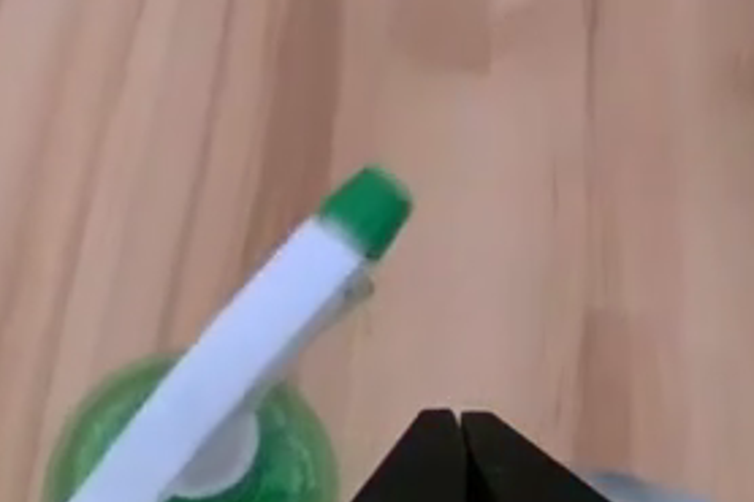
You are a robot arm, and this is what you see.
Prompt: For a loop over y counting down from height-1 in top-left-origin pixel coordinates, which is reached first, the bottle @ [136, 500] or the green nozzle cap @ [364, 207]?
Response: the bottle

Prompt: To get the bottle @ [136, 500] more centred, should the arm rotate the camera a bit left?
Response: yes

Prompt: If this photo were printed on clear film and viewed from the front, would the green nozzle cap @ [364, 207] be on the right or left of the bottle @ [136, 500]?
Response: right

